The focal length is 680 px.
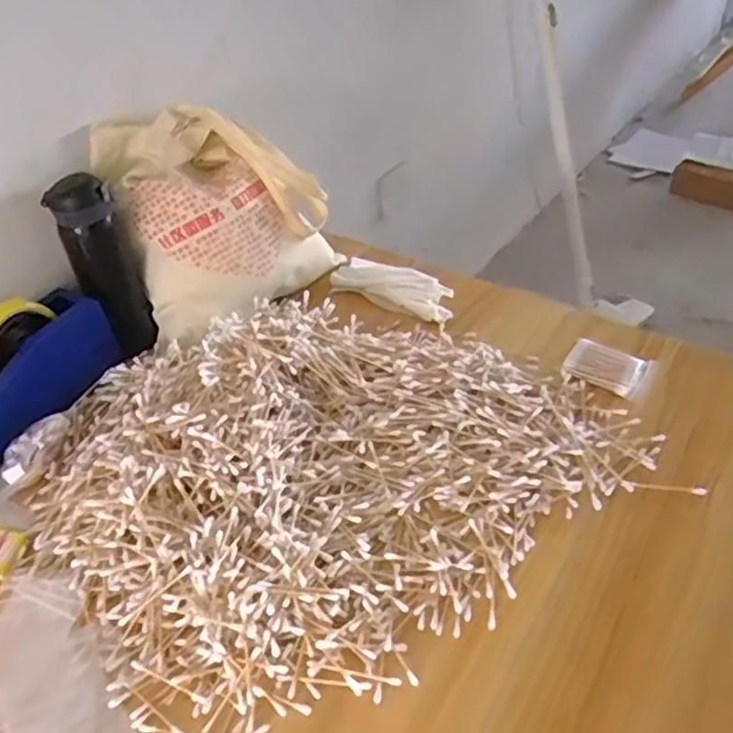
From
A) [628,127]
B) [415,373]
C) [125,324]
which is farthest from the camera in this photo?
[628,127]

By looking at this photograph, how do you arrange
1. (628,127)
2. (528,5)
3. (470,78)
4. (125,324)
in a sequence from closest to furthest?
(125,324)
(528,5)
(470,78)
(628,127)

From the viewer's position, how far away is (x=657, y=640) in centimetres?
53.6

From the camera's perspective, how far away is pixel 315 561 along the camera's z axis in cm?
56.9

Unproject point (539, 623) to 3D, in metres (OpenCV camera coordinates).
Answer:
(0.137, 0.204, 0.539)

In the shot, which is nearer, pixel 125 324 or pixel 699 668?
pixel 699 668

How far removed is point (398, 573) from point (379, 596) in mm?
27

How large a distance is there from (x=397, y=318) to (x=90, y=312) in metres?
0.35

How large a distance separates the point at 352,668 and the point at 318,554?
0.309 feet

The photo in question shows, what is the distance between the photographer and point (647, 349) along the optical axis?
80.2 cm

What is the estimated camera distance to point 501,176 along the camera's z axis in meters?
1.59

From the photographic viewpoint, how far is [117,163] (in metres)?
0.75

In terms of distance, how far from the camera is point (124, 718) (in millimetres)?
498

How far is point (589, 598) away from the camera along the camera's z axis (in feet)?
1.83

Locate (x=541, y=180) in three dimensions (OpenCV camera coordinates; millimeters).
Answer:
(392, -417, 1525)

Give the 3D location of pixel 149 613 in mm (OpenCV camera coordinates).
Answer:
(-175, 199, 547)

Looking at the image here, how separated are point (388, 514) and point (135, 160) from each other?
0.47 meters

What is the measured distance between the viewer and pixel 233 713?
1.636 feet

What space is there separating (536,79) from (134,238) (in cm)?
82.7

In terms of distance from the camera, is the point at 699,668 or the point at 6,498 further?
the point at 6,498

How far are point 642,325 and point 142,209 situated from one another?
3.907ft

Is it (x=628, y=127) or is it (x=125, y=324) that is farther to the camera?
(x=628, y=127)

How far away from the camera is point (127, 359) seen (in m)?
0.78
